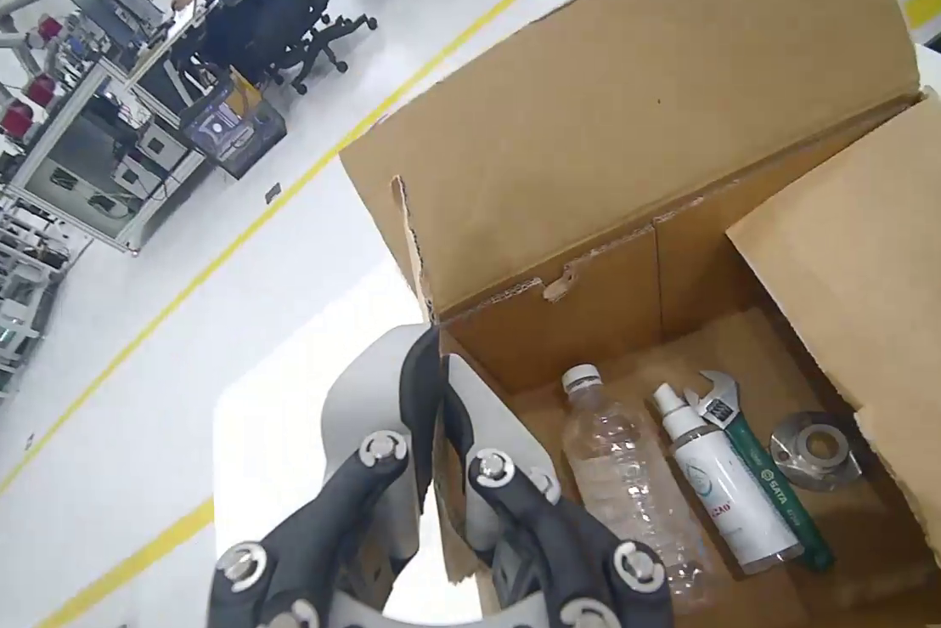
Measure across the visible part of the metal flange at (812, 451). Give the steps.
Physical size ≈ 4.6 cm
Endpoints: (777, 464), (850, 438)
Size in the image = sqrt((850 - 777)^2 + (464 - 438)^2) = 77 px
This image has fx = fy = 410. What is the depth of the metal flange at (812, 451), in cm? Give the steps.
Depth = focal length * physical size / size in the image = 410 * 4.6 / 77 = 24.5 cm
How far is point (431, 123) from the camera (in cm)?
25.3
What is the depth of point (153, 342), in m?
2.31
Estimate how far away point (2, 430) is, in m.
3.35
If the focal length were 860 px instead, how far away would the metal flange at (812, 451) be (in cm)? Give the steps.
Depth = focal length * physical size / size in the image = 860 * 4.6 / 77 = 51.4 cm
